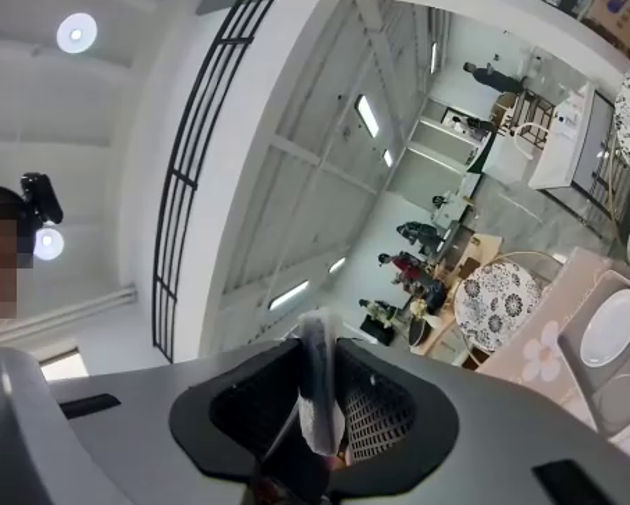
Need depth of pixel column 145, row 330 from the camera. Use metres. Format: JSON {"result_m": 3.1}
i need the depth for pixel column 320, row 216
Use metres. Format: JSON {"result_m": 3.7}
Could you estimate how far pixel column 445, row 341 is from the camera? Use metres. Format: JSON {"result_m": 2.2}
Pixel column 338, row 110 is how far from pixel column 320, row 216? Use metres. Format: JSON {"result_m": 1.8}
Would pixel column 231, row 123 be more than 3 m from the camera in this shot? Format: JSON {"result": false}
